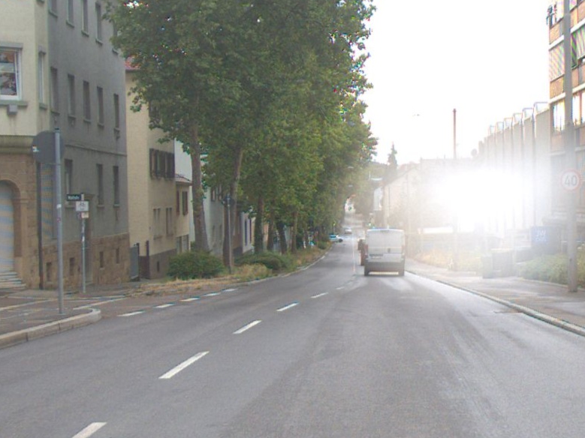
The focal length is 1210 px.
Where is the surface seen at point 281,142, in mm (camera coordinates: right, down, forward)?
(-500, -3525, 59411)

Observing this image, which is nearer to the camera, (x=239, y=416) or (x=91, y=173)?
(x=239, y=416)

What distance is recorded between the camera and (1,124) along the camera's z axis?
37.3m

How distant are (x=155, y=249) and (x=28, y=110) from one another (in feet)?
83.1

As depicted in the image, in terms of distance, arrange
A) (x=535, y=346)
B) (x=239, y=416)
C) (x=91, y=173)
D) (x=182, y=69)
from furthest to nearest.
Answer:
(x=91, y=173) → (x=182, y=69) → (x=535, y=346) → (x=239, y=416)

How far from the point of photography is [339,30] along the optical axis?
43.0 metres

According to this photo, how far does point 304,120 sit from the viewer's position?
65.6 metres

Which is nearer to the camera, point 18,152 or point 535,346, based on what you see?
point 535,346

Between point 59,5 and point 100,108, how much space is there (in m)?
7.80

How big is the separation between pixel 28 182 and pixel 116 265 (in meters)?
13.7

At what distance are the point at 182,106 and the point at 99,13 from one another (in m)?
14.0

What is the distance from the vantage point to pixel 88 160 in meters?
47.4

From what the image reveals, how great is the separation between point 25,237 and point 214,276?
626 centimetres

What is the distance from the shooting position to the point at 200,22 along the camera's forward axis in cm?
3617

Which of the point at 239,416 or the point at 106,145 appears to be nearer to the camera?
the point at 239,416

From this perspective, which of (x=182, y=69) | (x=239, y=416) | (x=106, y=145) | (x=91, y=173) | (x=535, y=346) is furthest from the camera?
(x=106, y=145)

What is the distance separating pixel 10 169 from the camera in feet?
125

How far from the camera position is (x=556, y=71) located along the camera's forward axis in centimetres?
7477

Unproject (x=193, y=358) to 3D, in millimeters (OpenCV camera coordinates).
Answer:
(-1202, 1639, 14999)

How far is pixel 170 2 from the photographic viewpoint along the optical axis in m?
40.8

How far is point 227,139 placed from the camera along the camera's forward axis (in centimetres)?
5238

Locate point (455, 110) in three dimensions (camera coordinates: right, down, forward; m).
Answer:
(8.69, -5.52, 64.23)

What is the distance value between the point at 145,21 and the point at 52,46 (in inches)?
202
